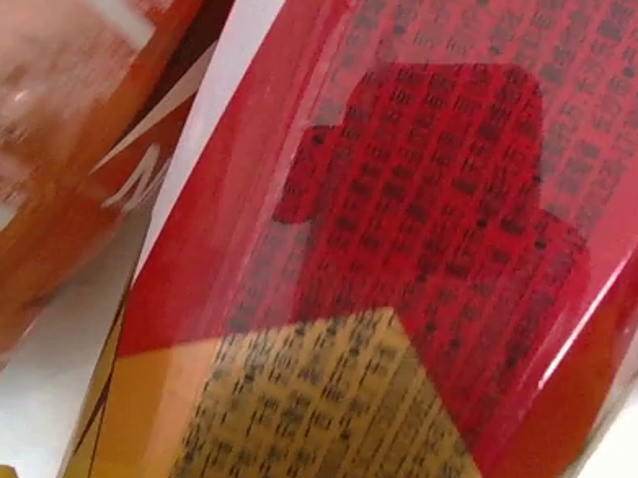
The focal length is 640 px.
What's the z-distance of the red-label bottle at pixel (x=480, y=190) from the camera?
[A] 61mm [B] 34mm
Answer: A
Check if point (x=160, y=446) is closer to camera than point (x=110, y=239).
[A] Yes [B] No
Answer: A
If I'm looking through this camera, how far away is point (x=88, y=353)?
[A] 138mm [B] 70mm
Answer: A
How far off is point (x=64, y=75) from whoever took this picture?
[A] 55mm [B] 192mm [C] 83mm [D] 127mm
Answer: C
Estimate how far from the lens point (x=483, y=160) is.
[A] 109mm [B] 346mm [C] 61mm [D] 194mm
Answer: C
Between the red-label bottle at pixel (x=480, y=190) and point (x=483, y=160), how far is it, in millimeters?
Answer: 3mm
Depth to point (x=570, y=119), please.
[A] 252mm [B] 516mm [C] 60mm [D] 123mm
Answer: C
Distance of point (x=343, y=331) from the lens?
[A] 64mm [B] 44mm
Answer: A
